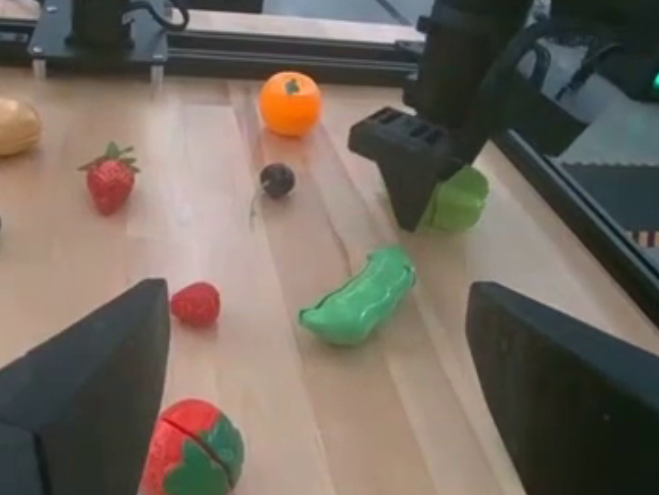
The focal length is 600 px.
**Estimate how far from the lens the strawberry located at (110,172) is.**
Somewhere near 0.400 m.

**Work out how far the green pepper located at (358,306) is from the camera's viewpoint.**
About 0.331 m.

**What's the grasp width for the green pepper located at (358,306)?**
roughly 0.029 m

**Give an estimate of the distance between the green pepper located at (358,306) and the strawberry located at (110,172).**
Somewhere around 0.185 m.

